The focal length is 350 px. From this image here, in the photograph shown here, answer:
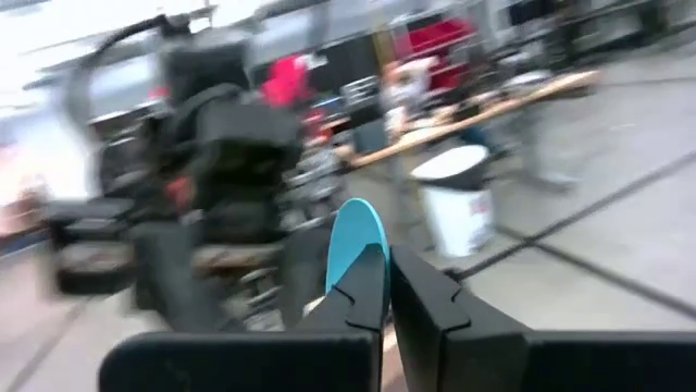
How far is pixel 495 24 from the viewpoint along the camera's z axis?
457.7 centimetres

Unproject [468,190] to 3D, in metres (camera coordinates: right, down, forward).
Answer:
(0.704, -0.049, 2.088)

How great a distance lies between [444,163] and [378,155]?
40.5 centimetres

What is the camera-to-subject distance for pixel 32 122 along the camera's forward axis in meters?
3.846

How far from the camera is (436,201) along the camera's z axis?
85.00 inches

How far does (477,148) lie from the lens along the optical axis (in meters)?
2.221

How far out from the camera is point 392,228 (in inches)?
114.32

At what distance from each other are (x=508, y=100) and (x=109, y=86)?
4.261 meters

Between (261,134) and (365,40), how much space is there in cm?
491.4

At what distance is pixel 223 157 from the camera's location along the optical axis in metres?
0.191

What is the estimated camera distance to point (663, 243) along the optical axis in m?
1.805

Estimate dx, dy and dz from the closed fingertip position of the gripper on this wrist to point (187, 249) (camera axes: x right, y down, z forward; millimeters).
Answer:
(-95, 9, 75)

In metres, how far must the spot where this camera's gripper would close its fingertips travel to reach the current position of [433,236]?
2.540

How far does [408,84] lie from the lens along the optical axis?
282.1 cm

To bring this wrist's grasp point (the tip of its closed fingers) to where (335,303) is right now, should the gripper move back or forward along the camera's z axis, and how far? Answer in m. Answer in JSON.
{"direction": "back", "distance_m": 0.041}

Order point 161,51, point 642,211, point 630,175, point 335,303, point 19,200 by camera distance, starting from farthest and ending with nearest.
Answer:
point 19,200 → point 630,175 → point 642,211 → point 161,51 → point 335,303

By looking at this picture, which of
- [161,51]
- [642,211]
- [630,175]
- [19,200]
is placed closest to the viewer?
[161,51]

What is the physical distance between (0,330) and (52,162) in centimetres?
178.8

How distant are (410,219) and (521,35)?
11.355 feet

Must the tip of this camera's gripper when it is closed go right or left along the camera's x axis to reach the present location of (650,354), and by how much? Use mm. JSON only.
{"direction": "right", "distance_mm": 20}

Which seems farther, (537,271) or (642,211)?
(642,211)

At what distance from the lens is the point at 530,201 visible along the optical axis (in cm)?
263.8

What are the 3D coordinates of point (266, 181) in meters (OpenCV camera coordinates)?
(-0.050, -0.010, 0.214)

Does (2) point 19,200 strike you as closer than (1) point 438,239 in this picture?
No

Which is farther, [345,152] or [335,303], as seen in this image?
[345,152]

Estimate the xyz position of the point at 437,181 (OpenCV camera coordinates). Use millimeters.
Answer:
(512, -98, 2047)

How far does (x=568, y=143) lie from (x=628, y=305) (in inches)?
90.08
